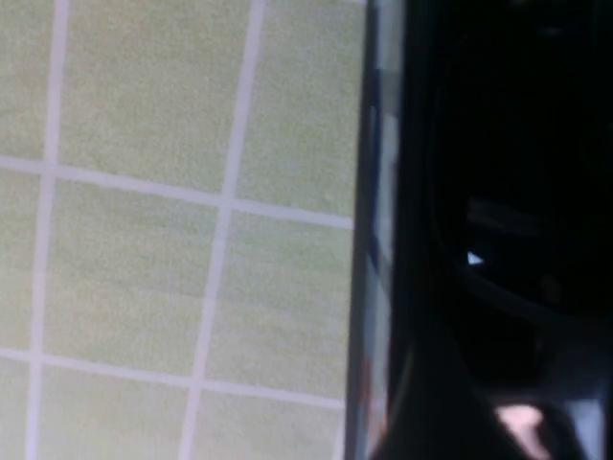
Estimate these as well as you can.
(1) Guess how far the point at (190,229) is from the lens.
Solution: 14.0 centimetres
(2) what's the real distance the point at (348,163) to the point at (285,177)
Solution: 1.5 centimetres
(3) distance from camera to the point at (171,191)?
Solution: 13.7 centimetres
